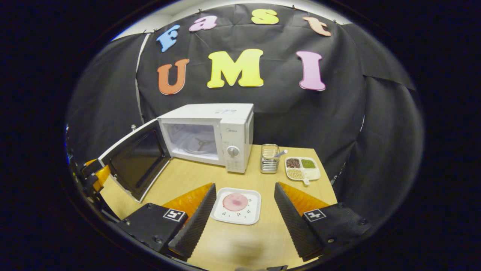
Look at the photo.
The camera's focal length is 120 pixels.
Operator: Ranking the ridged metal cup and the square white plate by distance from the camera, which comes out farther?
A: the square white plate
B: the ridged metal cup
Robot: B
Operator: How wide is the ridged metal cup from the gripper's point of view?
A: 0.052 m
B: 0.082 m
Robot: B
